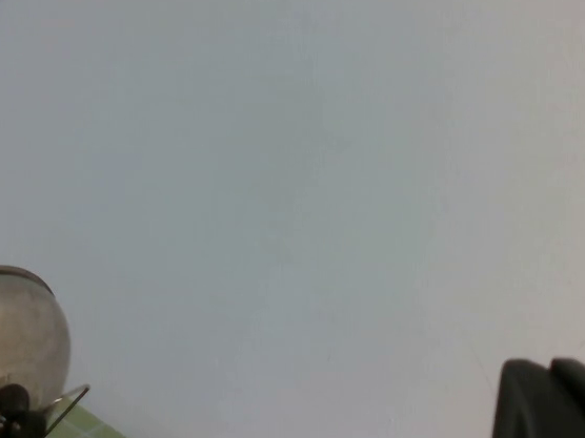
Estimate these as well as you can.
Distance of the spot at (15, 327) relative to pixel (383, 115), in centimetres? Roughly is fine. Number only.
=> 35
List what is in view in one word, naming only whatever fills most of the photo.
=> Wall
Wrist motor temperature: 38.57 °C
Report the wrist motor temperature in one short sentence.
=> The wrist motor temperature is 38.57 °C.
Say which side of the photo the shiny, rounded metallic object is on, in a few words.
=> The left side
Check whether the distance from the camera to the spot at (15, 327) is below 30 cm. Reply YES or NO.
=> NO
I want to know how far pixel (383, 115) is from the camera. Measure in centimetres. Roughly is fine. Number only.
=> 56
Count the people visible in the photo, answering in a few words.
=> No people
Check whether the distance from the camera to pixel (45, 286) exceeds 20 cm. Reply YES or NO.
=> YES
